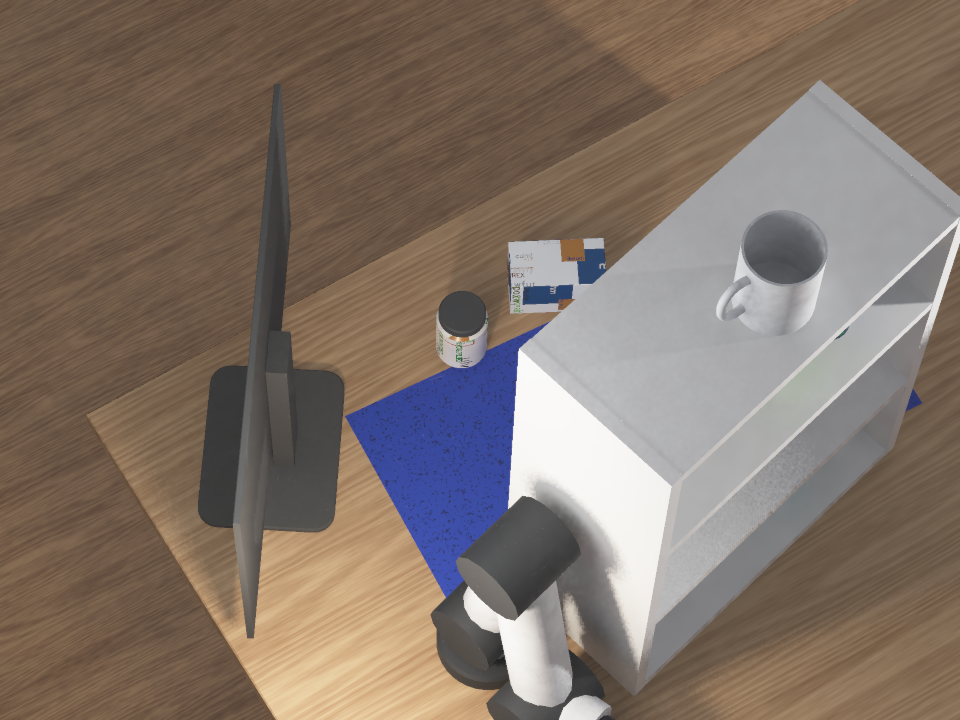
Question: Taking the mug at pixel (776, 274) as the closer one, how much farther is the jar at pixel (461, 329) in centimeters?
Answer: Depth difference is 56 cm.

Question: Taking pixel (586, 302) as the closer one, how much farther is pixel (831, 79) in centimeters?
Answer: Depth difference is 86 cm.

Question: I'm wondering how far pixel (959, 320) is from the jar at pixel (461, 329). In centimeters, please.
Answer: Around 65 cm, point to point.

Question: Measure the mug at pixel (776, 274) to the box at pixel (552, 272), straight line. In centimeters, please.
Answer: Approximately 67 cm.

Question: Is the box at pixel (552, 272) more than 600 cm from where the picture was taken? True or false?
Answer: False.

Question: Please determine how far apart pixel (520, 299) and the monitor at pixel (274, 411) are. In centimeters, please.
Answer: That's roughly 40 cm.

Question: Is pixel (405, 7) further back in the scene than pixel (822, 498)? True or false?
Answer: True.

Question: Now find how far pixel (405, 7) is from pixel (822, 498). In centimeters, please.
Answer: Best guess: 171 cm.

